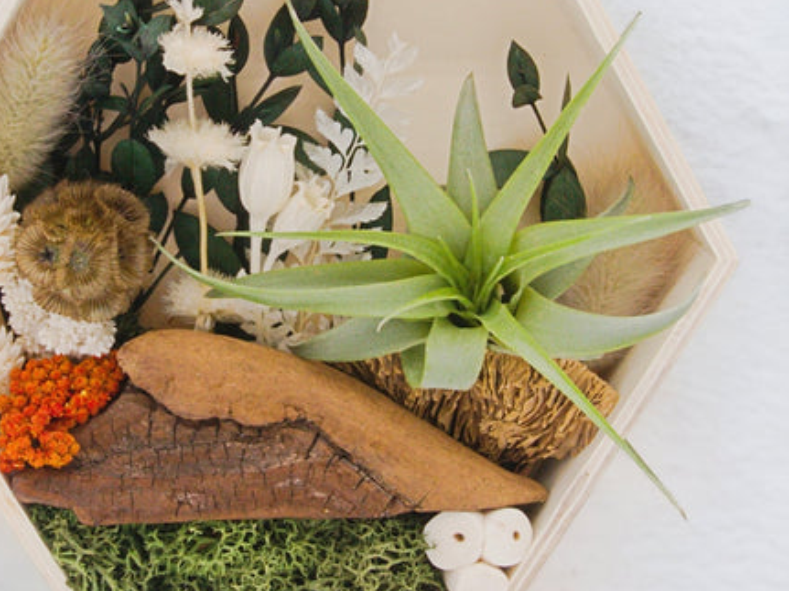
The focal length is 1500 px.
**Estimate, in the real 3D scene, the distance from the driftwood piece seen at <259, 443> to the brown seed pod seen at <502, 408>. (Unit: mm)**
approx. 62 mm

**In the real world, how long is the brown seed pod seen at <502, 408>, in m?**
approx. 0.071 m

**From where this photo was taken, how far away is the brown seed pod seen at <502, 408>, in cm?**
approx. 37.9 cm

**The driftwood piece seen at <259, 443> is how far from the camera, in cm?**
approx. 37.6 cm

